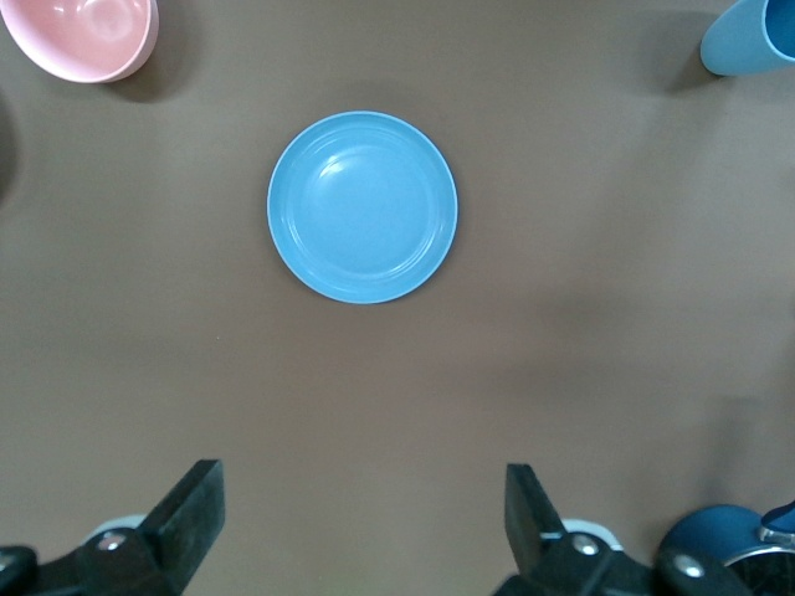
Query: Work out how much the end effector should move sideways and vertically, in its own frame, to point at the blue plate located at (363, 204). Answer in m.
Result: 0.026 to the left and 0.121 up
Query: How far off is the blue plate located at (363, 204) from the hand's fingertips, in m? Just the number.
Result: 0.394
